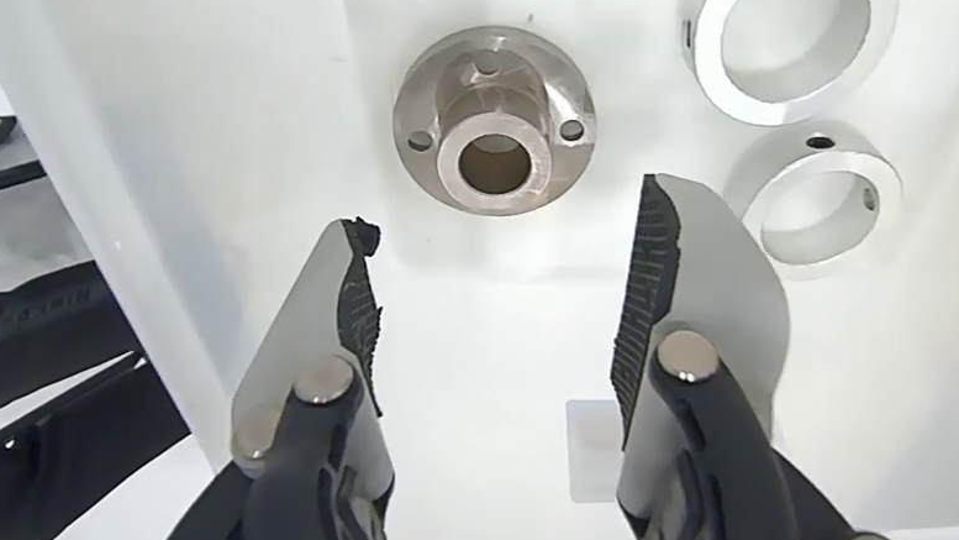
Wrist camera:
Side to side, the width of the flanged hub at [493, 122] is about 6 centimeters.
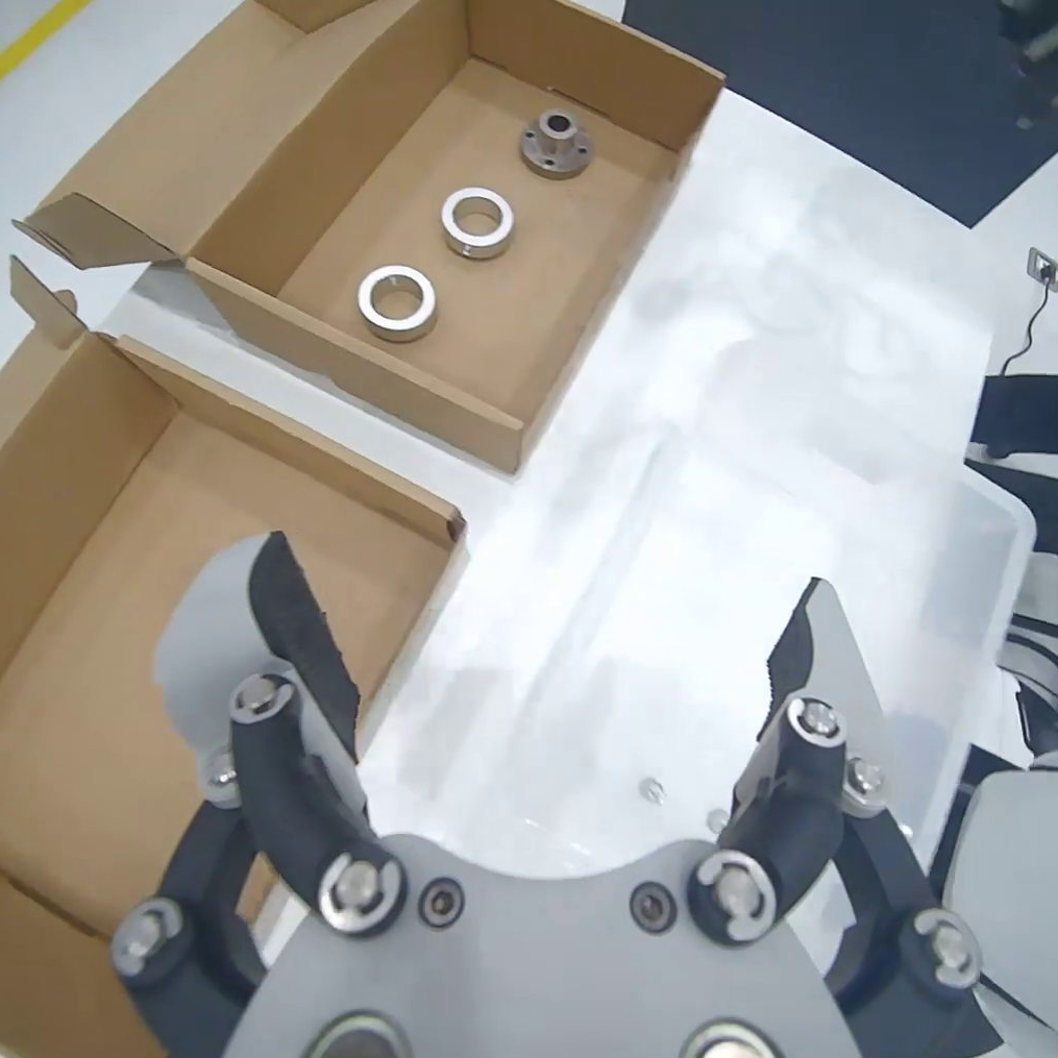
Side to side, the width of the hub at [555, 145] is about 5 centimeters.
